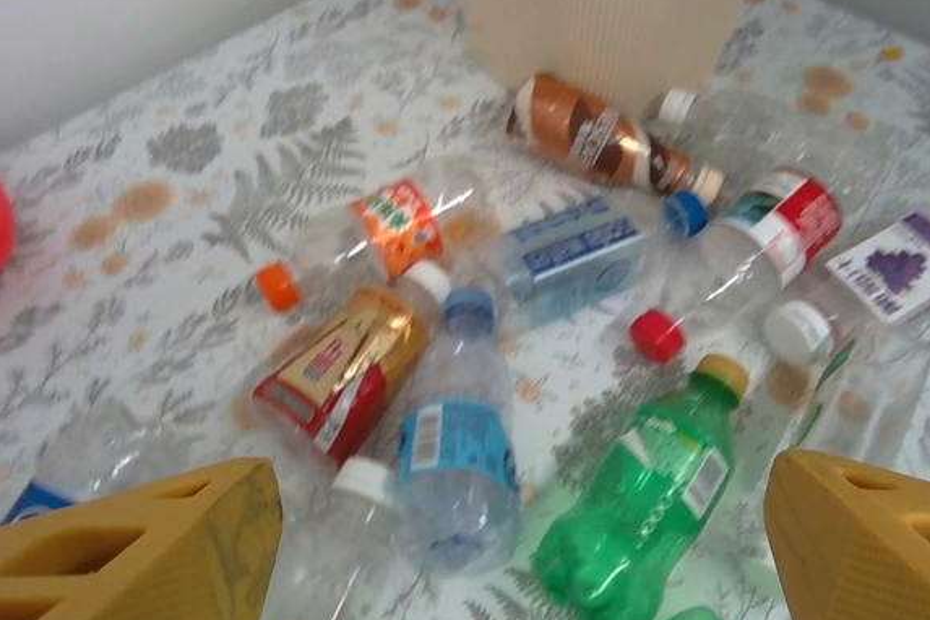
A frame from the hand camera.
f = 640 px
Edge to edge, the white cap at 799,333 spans 3.9cm.
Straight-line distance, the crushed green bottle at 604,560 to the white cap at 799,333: 18.4cm.
